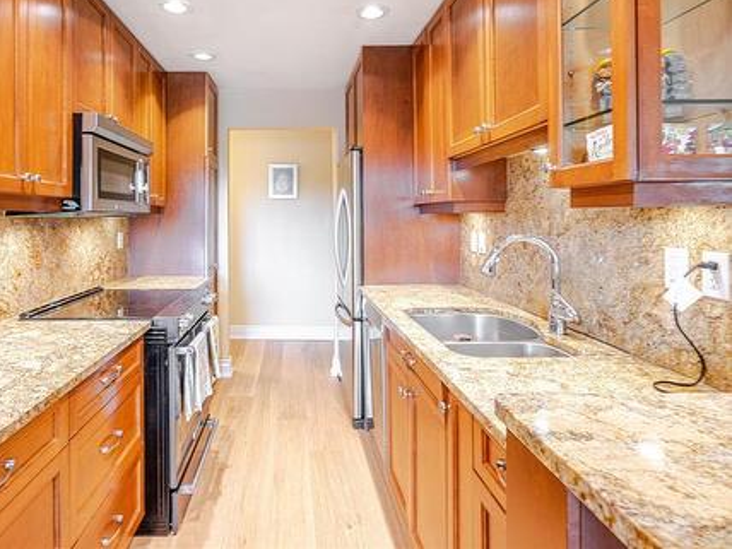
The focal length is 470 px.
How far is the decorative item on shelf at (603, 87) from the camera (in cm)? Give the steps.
Edges: (603, 58), (603, 111)
Actual size ≈ 12.7 cm
Size in the image = 111 - 58 = 53 px
Depth = focal length × actual size / size in the image = 470 × 12.7 / 53 = 112.6 cm
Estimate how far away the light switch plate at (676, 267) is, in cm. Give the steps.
Edges: (668, 246), (669, 287)
Actual size ≈ 10.8 cm
Size in the image = √((669 - 668)² + (287 - 246)²) = 41 px
Depth = focal length × actual size / size in the image = 470 × 10.8 / 41 = 123.8 cm
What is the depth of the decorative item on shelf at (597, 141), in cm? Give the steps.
Edges: (599, 127), (599, 160)
Actual size ≈ 7.8 cm
Size in the image = 160 - 127 = 33 px
Depth = focal length × actual size / size in the image = 470 × 7.8 / 33 = 111.1 cm
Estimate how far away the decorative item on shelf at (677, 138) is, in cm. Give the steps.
Edges: (662, 139), (696, 139)
Actual size ≈ 7.0 cm
Size in the image = 696 - 662 = 34 px
Depth = focal length × actual size / size in the image = 470 × 7.0 / 34 = 96.8 cm
